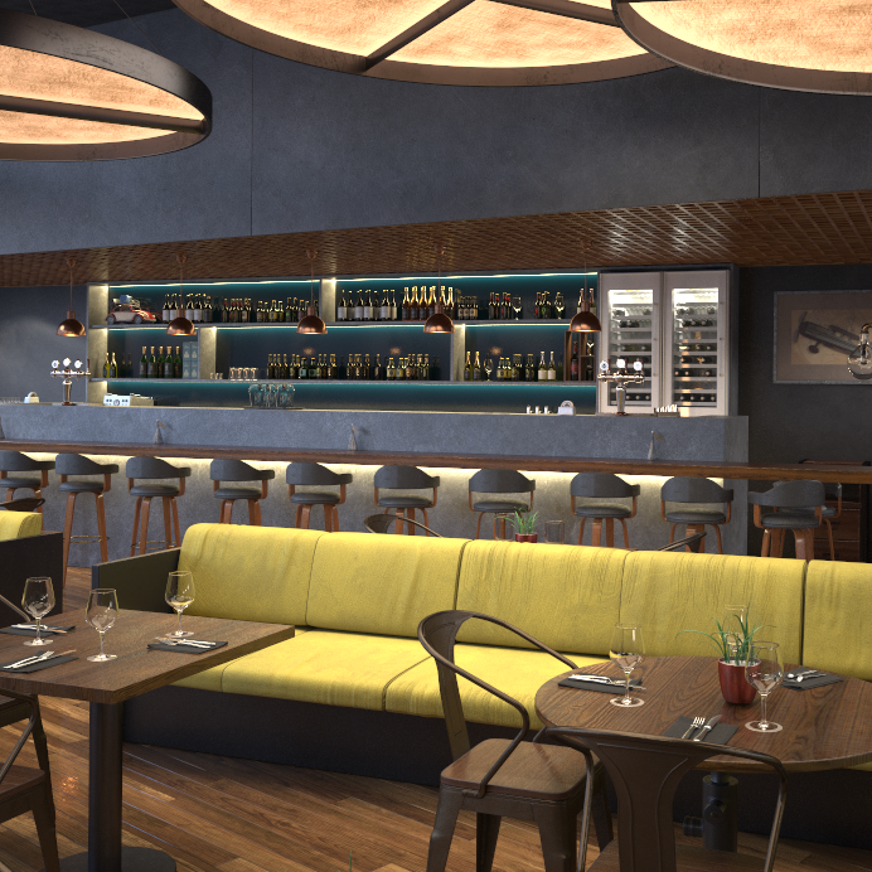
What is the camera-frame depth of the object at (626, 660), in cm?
299.2
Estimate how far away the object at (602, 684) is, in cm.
316.1
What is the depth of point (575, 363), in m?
10.28
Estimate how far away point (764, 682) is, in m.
2.74
